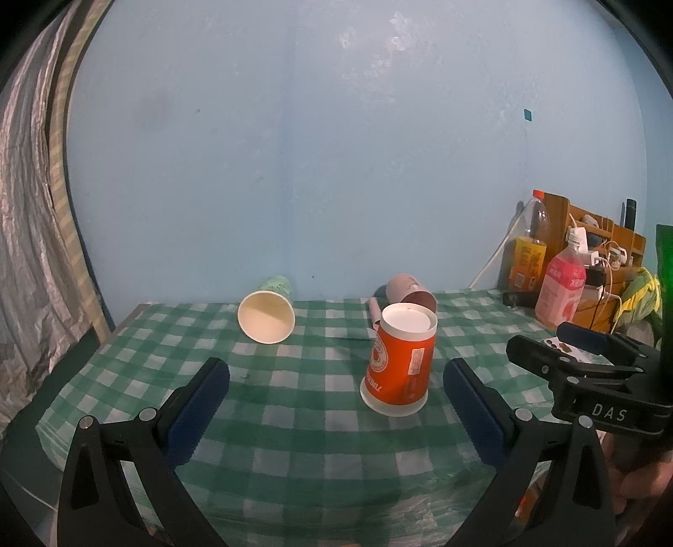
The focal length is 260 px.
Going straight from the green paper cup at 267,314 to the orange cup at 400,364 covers 241 mm.
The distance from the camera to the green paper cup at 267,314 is 407 mm.
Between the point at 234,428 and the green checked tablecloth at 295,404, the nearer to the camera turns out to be the point at 234,428.
